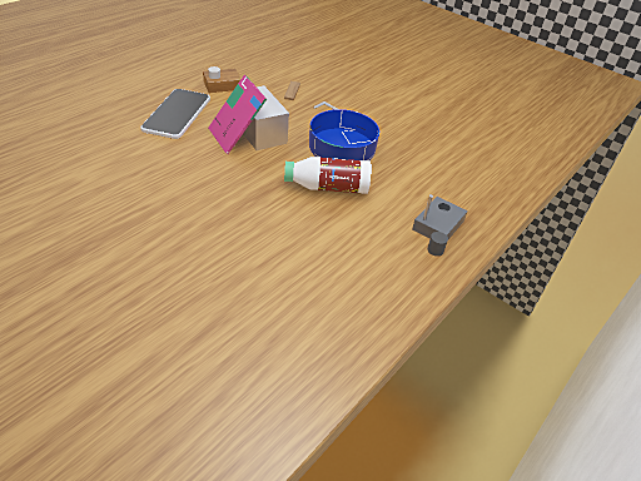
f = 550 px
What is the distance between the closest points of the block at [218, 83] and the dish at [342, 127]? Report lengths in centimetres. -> 19.3
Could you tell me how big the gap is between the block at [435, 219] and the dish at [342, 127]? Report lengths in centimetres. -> 13.8
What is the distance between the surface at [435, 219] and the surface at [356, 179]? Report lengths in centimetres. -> 12.8
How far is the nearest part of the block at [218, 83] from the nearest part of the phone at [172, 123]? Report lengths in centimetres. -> 1.6
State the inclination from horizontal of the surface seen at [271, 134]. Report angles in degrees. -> 90
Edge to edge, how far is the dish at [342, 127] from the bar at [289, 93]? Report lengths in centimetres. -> 11.0
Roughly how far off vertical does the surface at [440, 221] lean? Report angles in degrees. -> 90
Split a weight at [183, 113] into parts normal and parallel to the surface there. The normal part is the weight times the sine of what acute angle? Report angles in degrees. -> 90
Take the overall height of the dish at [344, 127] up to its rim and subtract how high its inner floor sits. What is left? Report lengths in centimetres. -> 3.6
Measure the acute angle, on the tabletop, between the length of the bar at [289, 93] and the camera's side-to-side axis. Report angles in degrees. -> 80
